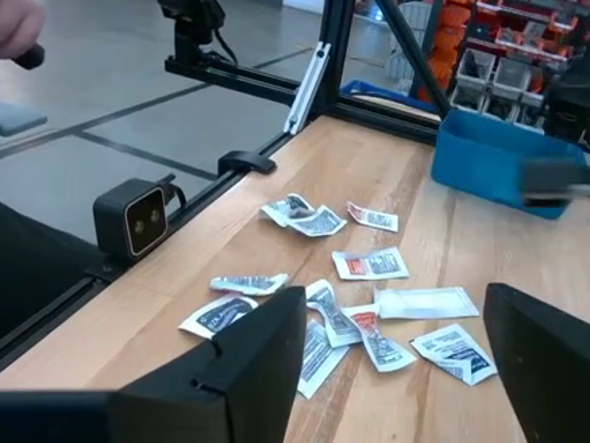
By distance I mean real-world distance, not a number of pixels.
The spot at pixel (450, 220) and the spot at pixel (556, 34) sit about 186.1 centimetres from each other.
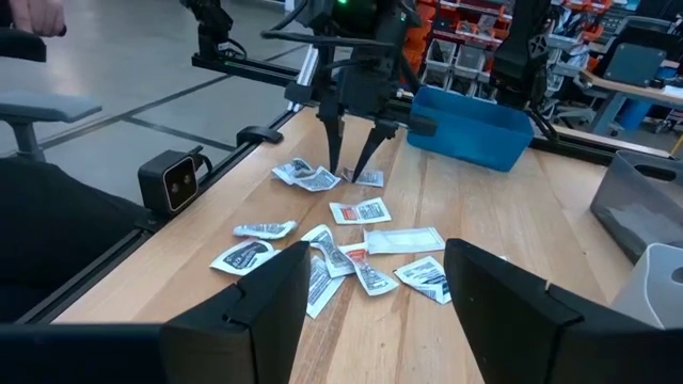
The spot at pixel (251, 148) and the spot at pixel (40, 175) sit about 44.7 centimetres from each other.
